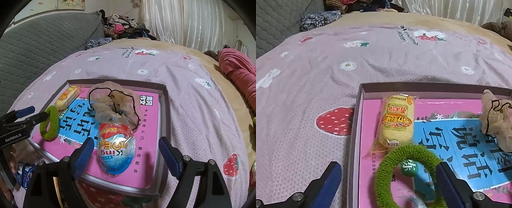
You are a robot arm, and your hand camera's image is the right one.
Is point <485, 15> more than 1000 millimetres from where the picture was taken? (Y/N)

Y

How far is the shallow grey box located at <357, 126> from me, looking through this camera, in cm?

18 centimetres

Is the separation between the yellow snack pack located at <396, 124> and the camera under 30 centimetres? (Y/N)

Y

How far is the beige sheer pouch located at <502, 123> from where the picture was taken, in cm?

16 centimetres

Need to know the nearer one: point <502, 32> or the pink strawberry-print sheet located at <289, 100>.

the pink strawberry-print sheet located at <289, 100>

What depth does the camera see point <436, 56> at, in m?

0.39 metres

